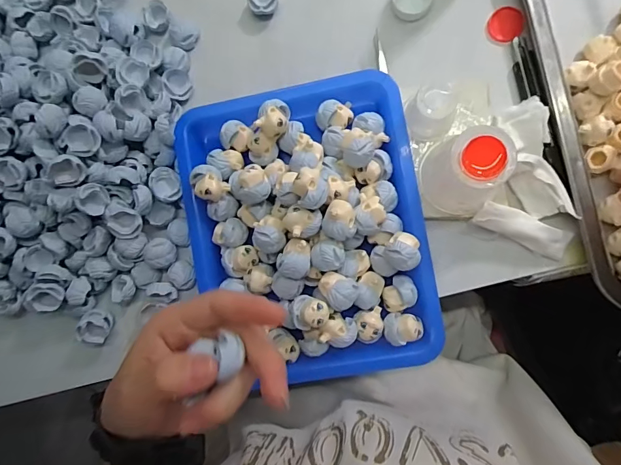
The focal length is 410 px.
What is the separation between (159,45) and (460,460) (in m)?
0.380

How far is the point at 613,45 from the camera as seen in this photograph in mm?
284

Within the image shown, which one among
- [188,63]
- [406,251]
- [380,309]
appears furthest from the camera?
[188,63]

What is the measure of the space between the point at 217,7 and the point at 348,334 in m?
0.279

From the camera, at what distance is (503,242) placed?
12.16 inches

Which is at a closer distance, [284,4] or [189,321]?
[189,321]

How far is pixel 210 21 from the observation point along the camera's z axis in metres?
0.331

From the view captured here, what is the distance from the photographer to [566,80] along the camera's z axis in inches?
11.47

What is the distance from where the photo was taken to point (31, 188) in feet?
1.011

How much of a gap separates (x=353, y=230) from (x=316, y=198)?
0.037m

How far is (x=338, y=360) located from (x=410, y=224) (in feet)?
0.375

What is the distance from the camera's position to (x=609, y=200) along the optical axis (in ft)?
0.937

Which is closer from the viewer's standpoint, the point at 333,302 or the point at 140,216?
the point at 333,302

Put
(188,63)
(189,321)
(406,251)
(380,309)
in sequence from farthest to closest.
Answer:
(188,63), (380,309), (406,251), (189,321)

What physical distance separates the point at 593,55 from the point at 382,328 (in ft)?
0.817

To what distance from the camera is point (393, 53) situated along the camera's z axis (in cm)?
31.9

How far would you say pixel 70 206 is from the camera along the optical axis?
11.79 inches

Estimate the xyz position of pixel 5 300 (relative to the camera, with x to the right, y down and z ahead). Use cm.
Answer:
(-24.5, 5.5, 32.5)

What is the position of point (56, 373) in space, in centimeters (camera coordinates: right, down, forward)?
(-22.1, 12.2, 35.2)

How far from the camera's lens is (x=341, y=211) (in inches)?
10.67

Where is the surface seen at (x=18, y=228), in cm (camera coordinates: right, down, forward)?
(-22.2, -0.3, 30.9)

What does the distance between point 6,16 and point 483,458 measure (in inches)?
19.52

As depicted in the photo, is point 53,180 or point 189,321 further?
point 53,180
